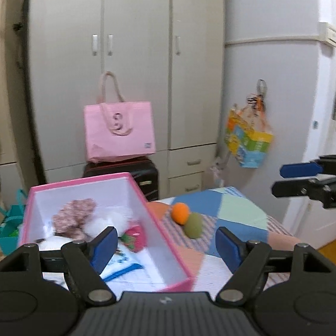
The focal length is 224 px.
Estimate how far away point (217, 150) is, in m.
1.440
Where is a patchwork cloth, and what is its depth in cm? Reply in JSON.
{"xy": [236, 215], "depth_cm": 51.5}
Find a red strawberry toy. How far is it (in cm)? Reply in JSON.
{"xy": [134, 237], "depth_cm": 38.6}
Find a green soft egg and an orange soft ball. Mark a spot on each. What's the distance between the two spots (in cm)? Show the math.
Green soft egg: pixel (193, 225), depth: about 44.2 cm
Orange soft ball: pixel (180, 213), depth: about 47.6 cm
Offset across the image: about 3.2 cm
Depth offset = 47.6 - 44.2 = 3.4 cm
Distance = sqrt(offset across the image^2 + depth offset^2) = sqrt(3.2^2 + 3.4^2) = 4.7 cm
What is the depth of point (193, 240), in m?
0.443
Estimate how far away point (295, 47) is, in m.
0.690
